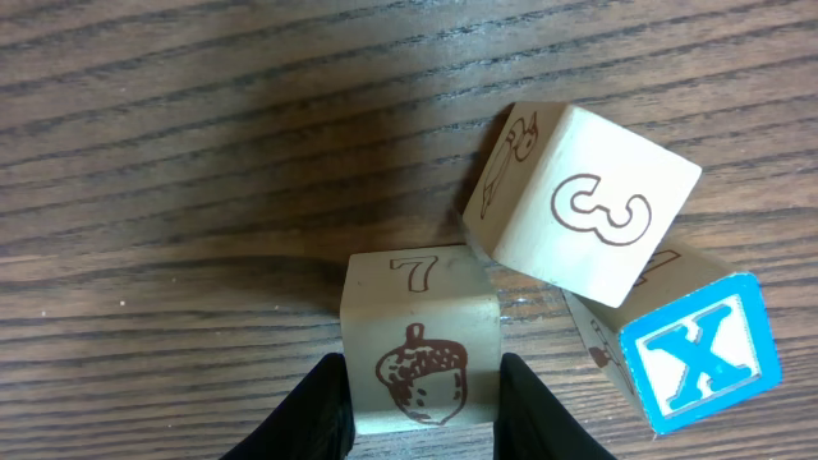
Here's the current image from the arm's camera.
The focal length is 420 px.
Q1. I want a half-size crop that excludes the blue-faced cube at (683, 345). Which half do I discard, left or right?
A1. right

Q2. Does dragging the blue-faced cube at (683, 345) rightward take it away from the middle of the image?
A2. yes

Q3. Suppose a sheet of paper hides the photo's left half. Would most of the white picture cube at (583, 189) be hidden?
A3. no

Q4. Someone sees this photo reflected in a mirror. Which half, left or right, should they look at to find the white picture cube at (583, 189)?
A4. left

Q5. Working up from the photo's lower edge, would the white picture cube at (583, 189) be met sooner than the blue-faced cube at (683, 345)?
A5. no

